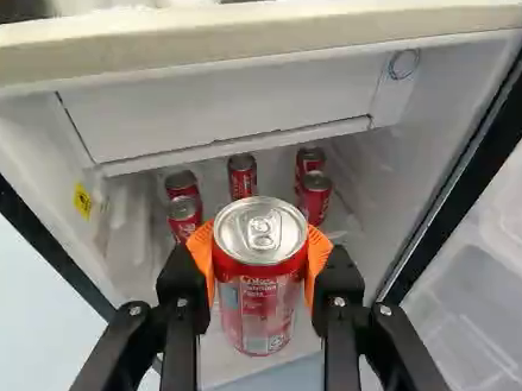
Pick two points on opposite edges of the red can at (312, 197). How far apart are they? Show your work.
Physical span ≈ 5.2 cm
Edge pixels: (300, 196), (329, 199)
Span in pixels = √((329 - 300)² + (199 - 196)²) = 29 px
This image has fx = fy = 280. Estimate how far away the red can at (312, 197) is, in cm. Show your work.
Depth = focal length · physical span / span in pixels = 280 · 5.2 / 29 = 50.2 cm
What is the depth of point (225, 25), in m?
0.173
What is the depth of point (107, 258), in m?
0.314
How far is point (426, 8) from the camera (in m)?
0.203
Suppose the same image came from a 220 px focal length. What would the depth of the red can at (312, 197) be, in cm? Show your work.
Depth = focal length · physical span / span in pixels = 220 · 5.2 / 29 = 39.4 cm
